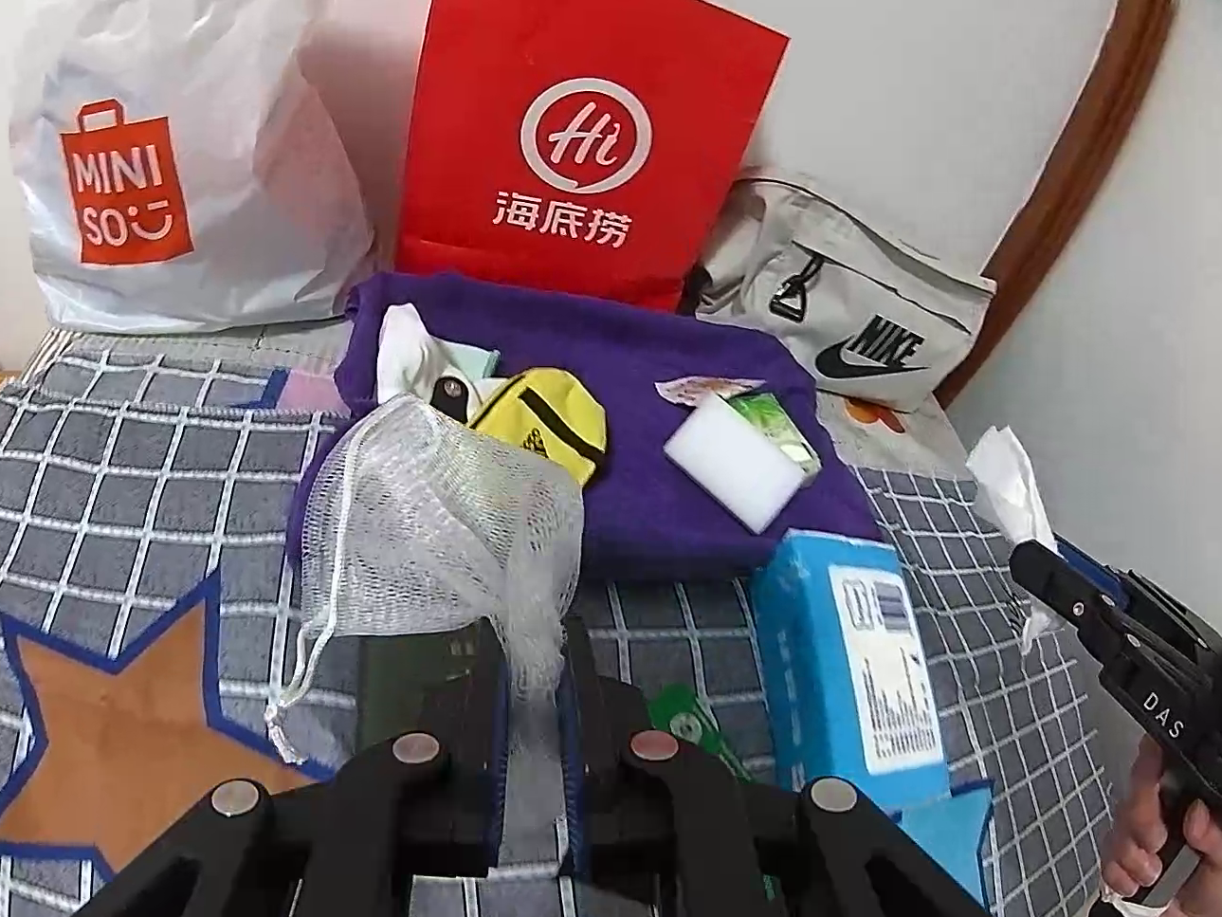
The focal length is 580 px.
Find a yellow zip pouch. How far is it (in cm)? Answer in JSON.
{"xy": [548, 420], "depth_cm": 32.9}
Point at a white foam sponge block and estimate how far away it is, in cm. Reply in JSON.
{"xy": [738, 458], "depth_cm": 33.9}
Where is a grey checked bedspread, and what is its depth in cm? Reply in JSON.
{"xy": [93, 510], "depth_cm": 25.4}
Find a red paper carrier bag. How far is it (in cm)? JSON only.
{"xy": [586, 121], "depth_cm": 31.8}
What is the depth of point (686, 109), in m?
0.31
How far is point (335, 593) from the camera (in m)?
0.12
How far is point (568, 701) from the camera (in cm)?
9.5
